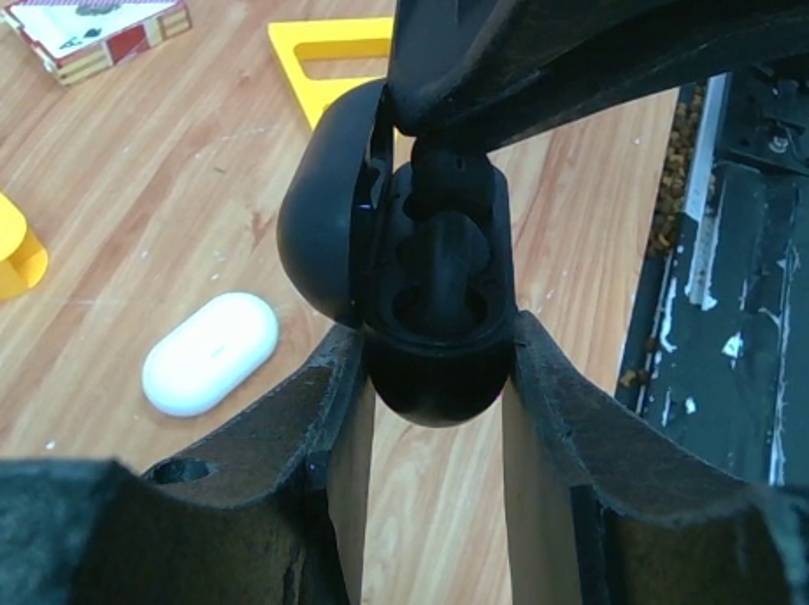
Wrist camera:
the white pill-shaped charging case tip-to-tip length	2.6 in
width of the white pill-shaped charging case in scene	1.5 in
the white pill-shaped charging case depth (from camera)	13.5 in
